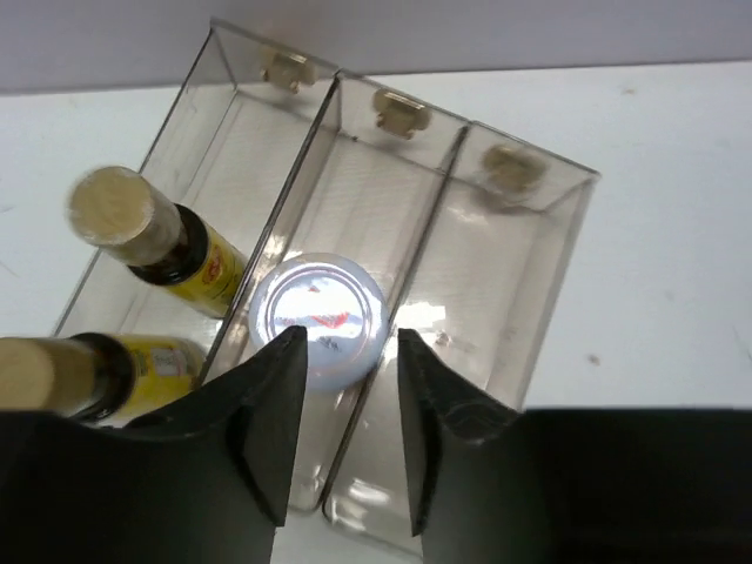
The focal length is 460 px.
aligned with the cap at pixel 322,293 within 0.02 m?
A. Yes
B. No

B

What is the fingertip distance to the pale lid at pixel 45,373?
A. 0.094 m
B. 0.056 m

A

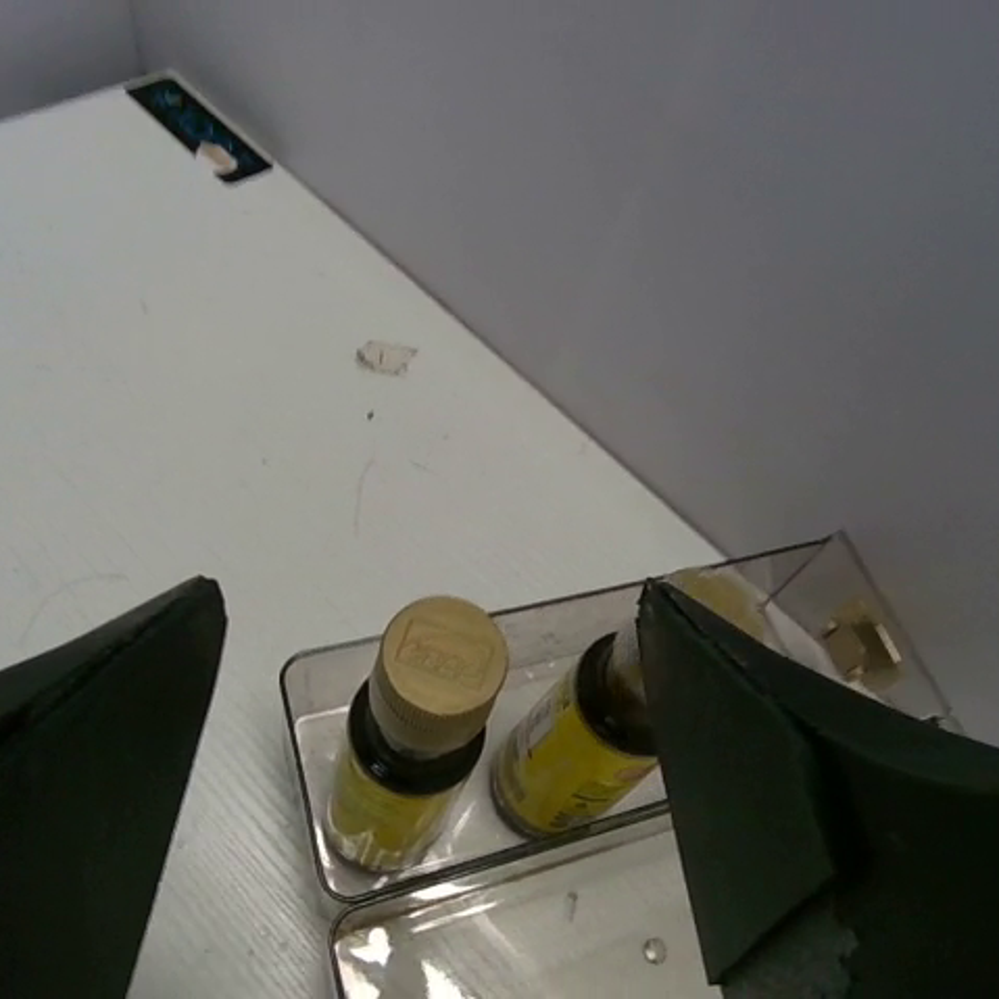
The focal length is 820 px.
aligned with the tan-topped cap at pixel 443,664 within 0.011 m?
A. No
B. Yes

A

